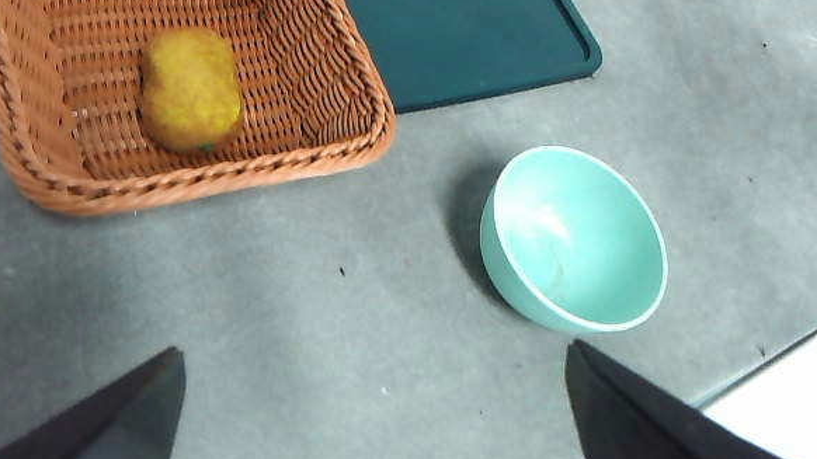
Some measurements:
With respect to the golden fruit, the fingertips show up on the right side of the frame.
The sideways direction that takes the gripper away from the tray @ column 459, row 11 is left.
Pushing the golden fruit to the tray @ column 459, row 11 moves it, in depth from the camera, farther
